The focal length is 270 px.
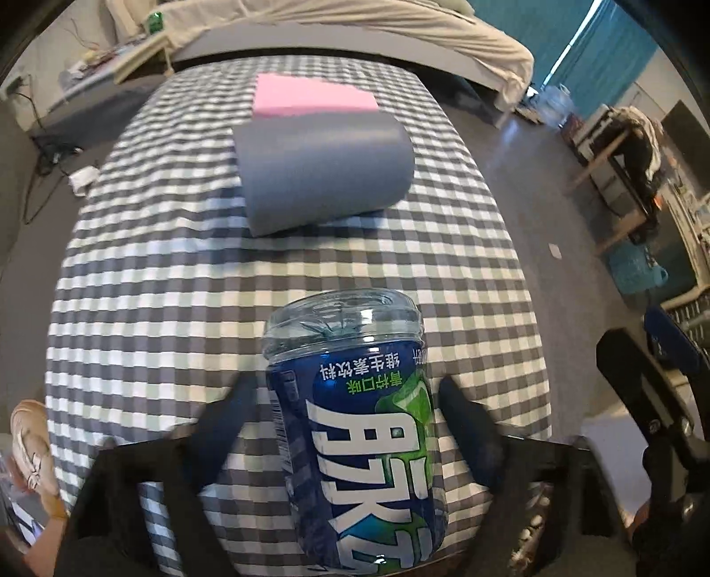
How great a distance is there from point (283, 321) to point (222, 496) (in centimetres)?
11.1

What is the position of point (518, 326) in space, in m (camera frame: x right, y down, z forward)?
(0.131, 0.017, 0.176)

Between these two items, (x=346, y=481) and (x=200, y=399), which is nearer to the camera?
(x=346, y=481)

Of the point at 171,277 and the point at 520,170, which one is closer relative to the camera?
the point at 171,277

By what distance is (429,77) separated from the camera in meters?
1.17

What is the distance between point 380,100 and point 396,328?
0.960 feet

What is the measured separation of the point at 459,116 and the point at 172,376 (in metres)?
1.65

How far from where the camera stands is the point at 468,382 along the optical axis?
0.509ft

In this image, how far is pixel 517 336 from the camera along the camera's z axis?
0.17 meters

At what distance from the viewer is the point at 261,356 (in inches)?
5.63

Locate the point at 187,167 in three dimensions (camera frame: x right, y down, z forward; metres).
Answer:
(-0.130, -0.113, 0.178)

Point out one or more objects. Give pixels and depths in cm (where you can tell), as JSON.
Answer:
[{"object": "checked tablecloth", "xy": [169, 284], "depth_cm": 14.6}, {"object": "clear plastic cup", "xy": [355, 426]}]

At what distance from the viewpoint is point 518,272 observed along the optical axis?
19.2cm

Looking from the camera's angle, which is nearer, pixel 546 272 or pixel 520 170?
pixel 546 272

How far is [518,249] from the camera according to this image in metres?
0.88

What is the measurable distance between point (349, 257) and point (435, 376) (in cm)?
9.1

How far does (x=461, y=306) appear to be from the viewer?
17.3 centimetres

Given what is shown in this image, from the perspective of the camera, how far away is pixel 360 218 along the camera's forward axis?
184 mm
